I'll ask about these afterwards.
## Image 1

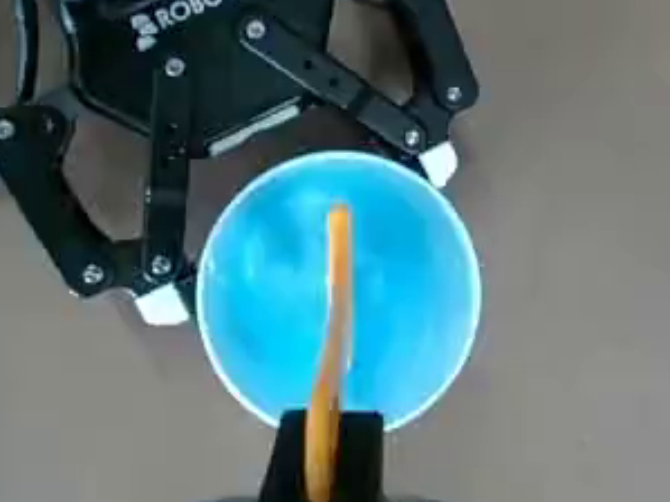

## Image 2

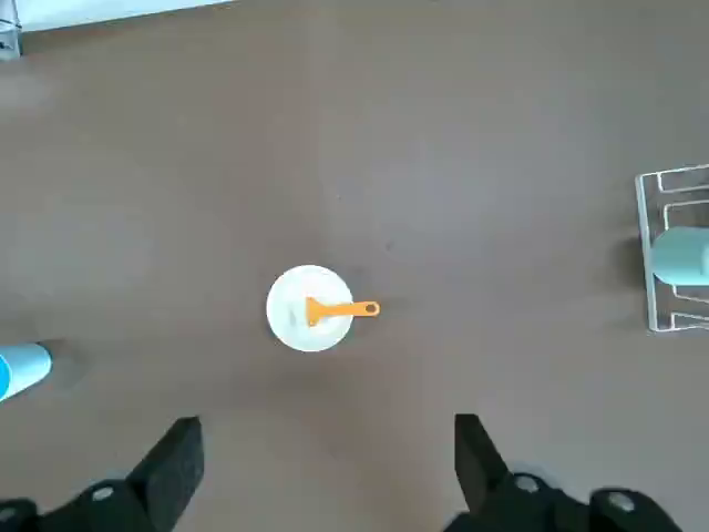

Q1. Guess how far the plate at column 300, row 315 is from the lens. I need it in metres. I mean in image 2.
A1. approx. 0.626 m

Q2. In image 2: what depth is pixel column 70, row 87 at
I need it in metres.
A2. approx. 0.623 m

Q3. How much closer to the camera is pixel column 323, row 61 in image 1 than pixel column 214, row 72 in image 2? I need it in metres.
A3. 0.366 m

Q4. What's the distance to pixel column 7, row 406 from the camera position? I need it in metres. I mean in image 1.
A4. approx. 0.325 m

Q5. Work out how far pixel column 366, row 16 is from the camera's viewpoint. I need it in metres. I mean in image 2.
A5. approx. 0.612 m

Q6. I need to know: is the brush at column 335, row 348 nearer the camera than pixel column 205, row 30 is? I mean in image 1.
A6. yes

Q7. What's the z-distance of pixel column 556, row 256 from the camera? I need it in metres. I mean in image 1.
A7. approx. 0.324 m

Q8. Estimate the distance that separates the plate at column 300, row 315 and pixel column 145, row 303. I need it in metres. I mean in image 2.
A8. approx. 0.234 m

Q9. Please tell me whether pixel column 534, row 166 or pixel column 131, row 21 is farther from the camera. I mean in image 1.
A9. pixel column 534, row 166

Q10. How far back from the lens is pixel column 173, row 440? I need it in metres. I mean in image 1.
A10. approx. 0.329 m

